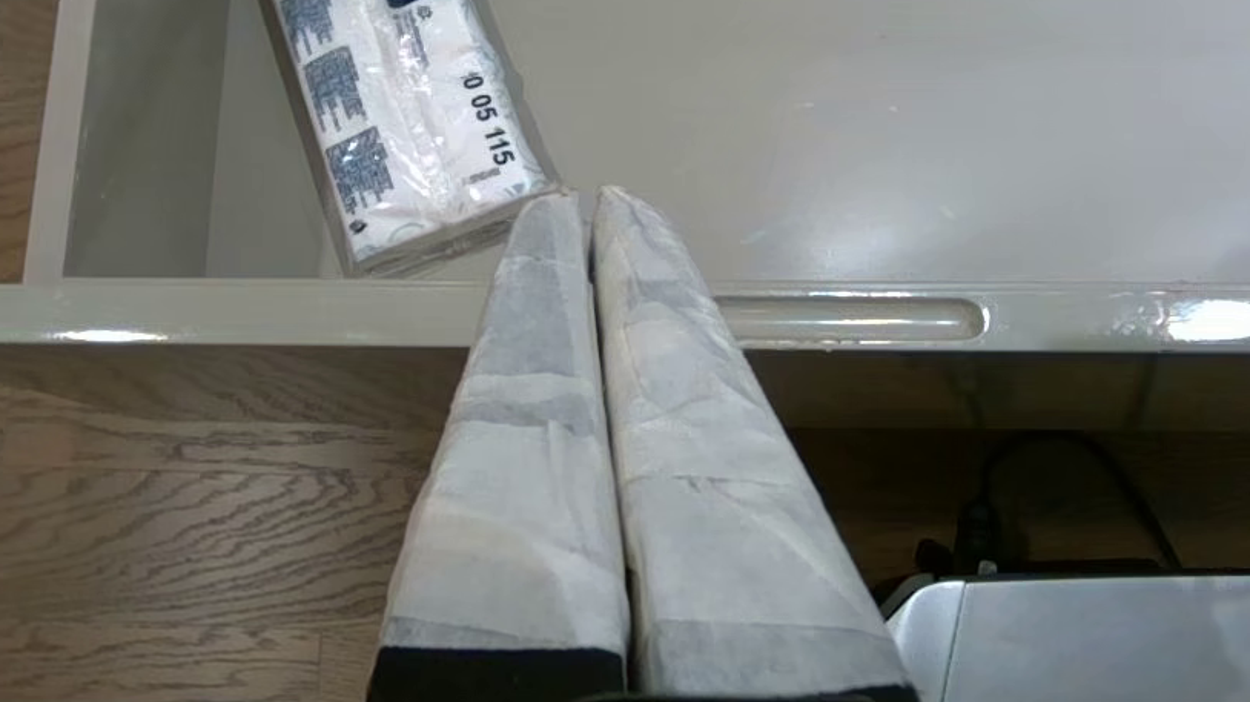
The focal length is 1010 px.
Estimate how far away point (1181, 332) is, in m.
0.28
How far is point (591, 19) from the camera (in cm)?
54.7
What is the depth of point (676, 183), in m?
0.52
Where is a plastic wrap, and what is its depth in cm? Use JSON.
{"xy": [429, 169], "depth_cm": 48.7}
